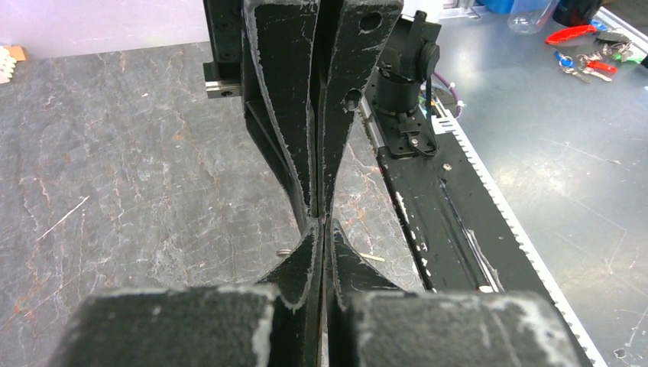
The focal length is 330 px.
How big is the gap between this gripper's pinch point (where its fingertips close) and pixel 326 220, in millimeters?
4

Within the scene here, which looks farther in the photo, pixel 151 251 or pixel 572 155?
pixel 572 155

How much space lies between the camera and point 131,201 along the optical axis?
1.321 feet

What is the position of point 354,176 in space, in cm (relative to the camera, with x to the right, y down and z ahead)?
(3.3, -1.1, 42.6)

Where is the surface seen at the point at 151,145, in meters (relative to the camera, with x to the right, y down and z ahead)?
(-0.248, -0.054, 0.459)

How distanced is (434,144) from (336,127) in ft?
1.12

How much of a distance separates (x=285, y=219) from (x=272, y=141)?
0.23m

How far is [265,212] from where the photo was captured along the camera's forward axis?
393mm

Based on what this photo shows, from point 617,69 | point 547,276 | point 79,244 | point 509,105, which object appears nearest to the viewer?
point 547,276

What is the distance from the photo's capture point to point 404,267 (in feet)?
1.15

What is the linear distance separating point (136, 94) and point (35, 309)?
339 mm

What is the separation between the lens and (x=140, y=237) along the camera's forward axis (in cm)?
37.3

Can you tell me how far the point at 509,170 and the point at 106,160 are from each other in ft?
1.76

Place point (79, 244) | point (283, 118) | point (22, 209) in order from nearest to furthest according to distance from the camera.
point (283, 118) → point (79, 244) → point (22, 209)

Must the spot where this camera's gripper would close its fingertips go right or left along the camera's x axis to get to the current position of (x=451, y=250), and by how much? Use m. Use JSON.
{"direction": "right", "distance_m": 0.136}

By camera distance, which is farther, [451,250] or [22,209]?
[22,209]

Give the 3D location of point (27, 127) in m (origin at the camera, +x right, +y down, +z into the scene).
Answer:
(-0.446, -0.084, 0.483)

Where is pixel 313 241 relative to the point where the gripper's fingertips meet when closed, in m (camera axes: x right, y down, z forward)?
(-0.003, 0.001, -0.034)

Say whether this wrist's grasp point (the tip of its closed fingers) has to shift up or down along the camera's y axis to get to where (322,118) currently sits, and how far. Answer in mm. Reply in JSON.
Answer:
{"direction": "up", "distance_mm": 45}

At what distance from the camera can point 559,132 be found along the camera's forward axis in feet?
1.55

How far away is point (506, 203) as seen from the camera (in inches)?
15.62

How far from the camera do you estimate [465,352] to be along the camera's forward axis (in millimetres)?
30

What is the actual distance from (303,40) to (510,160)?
41.8 cm

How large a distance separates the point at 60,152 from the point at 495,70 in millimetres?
683

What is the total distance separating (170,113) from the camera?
502mm

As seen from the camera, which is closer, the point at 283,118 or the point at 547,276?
the point at 283,118

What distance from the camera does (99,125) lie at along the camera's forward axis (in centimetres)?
48.6
